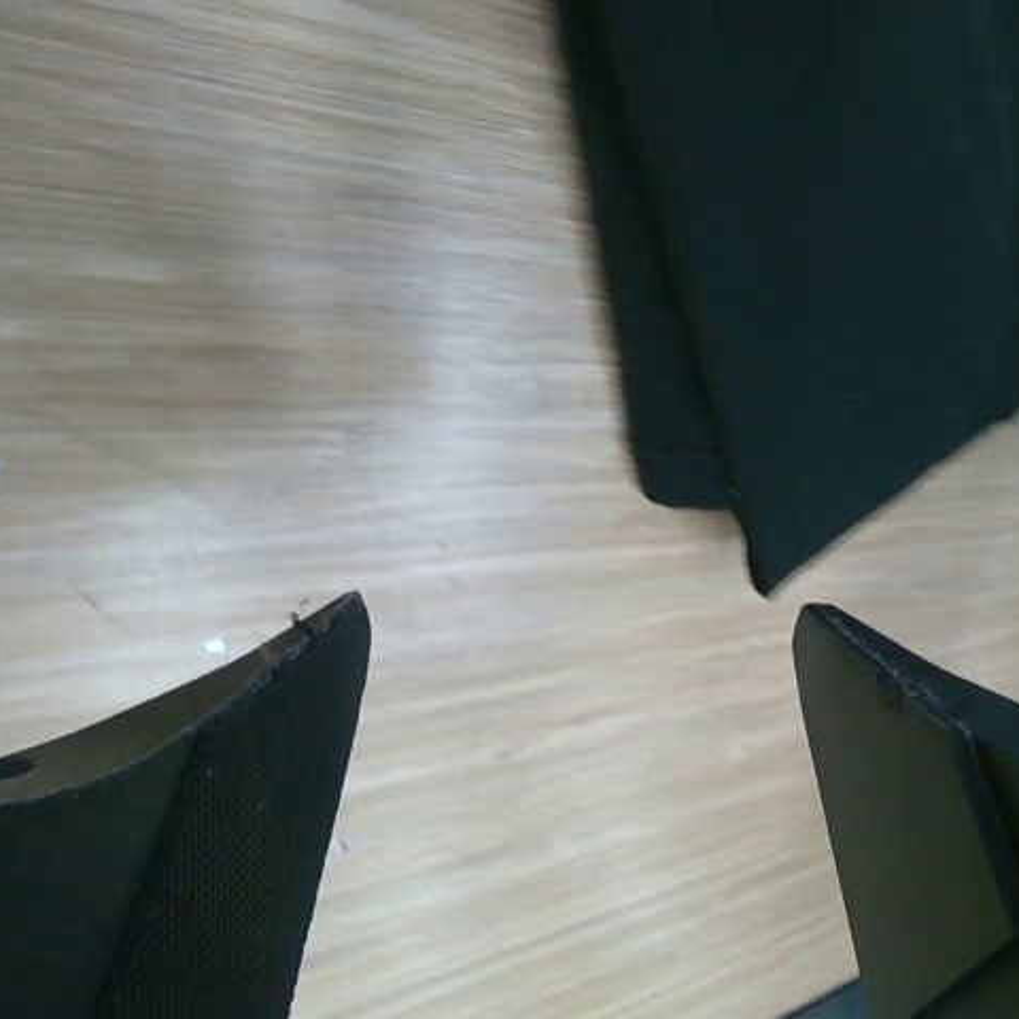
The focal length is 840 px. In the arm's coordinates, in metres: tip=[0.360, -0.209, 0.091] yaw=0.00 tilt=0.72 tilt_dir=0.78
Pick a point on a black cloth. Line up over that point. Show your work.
Black cloth: pixel (867, 202)
Spot straight below the gripper: (431, 490)
Offset right in the picture ≈ 0.118 m
Offset up in the picture ≈ 0.066 m
Picture right, in the arm's axes = (cos(yaw), sin(yaw)) = (cos(0.00), sin(0.00)) = (1.000, 0.000)
Picture up, in the arm's axes = (-sin(yaw), cos(yaw)) = (0.000, 1.000)
Move = offset right × picture right + offset up × picture up = 0.118 × (1.000, 0.000) + 0.066 × (0.000, 1.000) = (0.118, 0.066) m
New position = tip + move = (0.360, -0.209) + (0.118, 0.066) = (0.478, -0.143) m
Length of the move = √(0.118² + 0.066²) = 0.135 m
Lined up already (within 0.02 m)? 0.135 ≥ 0.02, so no
